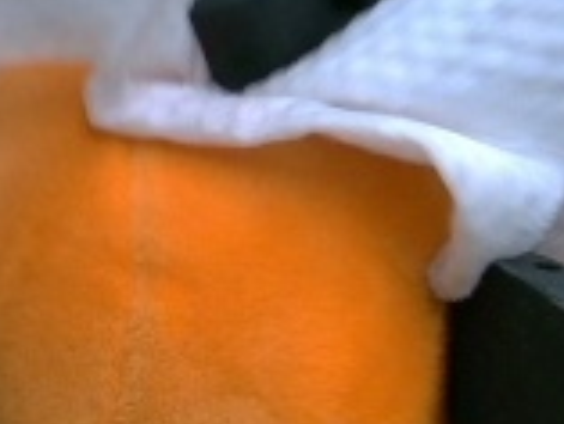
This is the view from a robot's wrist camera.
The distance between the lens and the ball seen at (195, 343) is 9.7 cm.
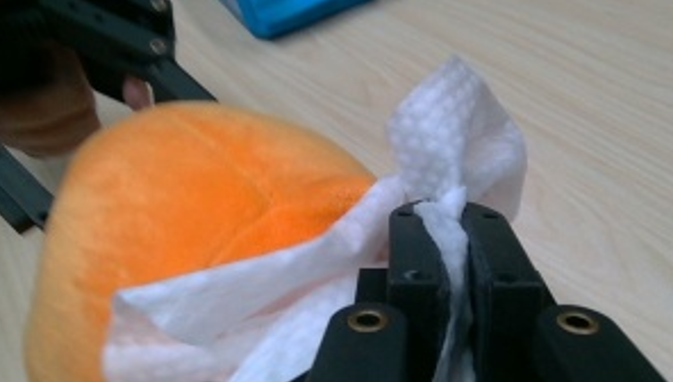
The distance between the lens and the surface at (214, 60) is 38.3 cm.
